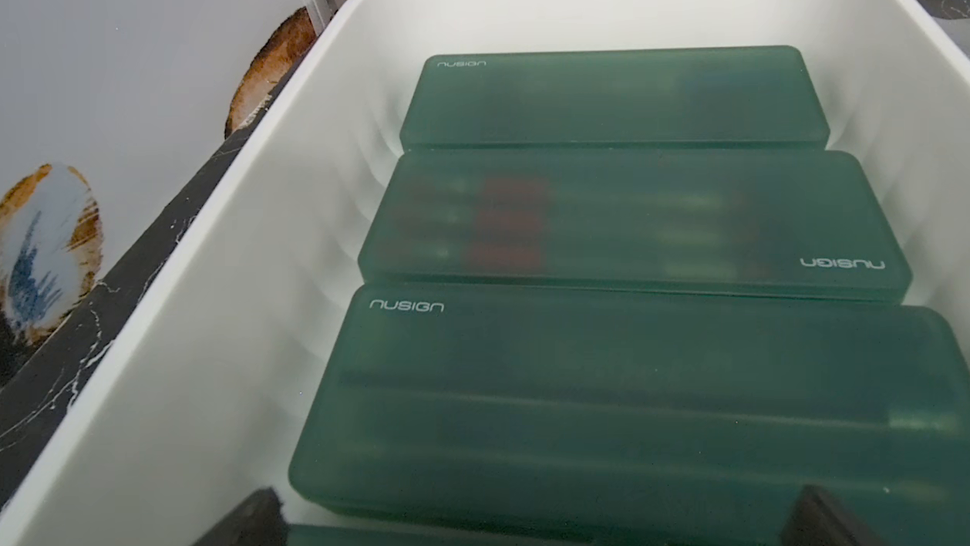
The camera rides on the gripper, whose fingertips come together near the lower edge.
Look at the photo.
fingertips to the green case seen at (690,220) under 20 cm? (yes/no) yes
